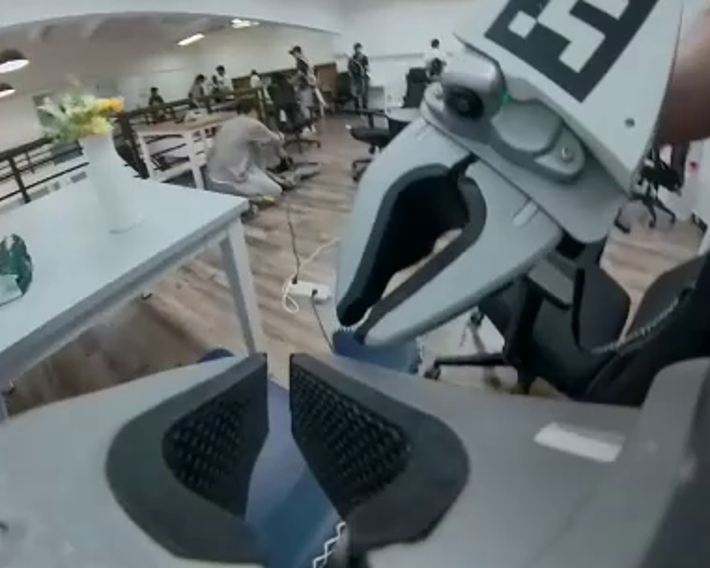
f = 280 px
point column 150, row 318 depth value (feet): 4.2
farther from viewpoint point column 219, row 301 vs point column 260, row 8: point column 260, row 8
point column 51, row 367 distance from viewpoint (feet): 3.0
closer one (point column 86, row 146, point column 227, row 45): point column 86, row 146
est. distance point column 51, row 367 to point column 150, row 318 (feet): 2.0
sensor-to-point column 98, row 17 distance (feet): 4.1
